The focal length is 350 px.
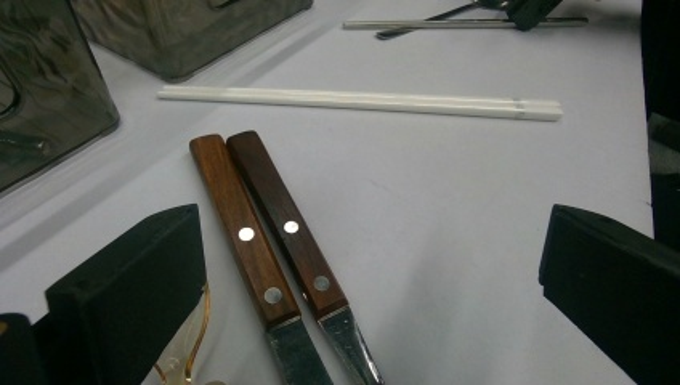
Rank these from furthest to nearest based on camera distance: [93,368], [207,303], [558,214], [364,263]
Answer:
1. [364,263]
2. [207,303]
3. [558,214]
4. [93,368]

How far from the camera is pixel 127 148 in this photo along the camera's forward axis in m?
0.171

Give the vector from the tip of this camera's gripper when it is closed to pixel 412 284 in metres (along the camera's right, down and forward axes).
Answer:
(0.020, 0.030, 0.029)

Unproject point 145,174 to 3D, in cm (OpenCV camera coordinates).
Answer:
(-9.1, -0.9, 16.2)

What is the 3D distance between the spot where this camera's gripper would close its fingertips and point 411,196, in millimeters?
65

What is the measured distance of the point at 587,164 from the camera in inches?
7.99

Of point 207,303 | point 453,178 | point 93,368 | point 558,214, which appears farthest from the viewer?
point 453,178

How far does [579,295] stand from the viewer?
0.234ft

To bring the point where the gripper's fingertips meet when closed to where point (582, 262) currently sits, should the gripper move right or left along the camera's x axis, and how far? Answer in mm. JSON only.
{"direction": "right", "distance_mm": 40}

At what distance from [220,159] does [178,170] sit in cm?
2.4

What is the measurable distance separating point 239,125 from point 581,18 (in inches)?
13.65

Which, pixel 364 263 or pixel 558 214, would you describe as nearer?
pixel 558 214

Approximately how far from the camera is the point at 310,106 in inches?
8.18

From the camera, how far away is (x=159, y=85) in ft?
0.666

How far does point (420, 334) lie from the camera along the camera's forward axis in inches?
5.13

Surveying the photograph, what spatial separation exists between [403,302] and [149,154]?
5.41 inches

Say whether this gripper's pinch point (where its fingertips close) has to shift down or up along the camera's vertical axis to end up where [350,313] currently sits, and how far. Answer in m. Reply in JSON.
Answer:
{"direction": "down", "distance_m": 0.036}

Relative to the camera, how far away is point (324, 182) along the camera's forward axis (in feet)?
0.563

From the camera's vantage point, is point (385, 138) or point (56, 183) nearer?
point (56, 183)

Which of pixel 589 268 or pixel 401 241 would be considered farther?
pixel 401 241

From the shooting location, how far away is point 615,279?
0.064 metres

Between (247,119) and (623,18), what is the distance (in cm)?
40.0

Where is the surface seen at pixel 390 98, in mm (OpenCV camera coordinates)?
(31, -59, 216)

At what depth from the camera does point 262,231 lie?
0.458 ft

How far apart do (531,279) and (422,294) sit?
0.167ft

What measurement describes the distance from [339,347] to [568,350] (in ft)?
0.293

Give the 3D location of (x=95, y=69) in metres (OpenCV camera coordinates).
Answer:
(-0.111, -0.056, 0.156)
